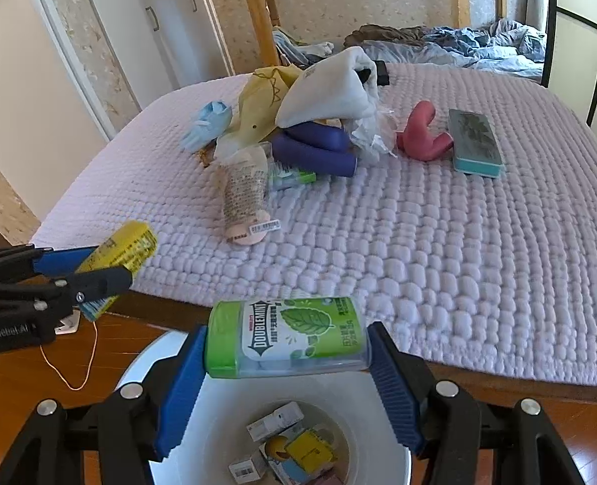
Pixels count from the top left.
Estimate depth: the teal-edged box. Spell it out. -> Twenty-five centimetres.
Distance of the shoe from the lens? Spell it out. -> Not in this picture.
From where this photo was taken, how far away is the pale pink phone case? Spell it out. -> Not in frame.
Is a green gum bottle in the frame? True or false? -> True.
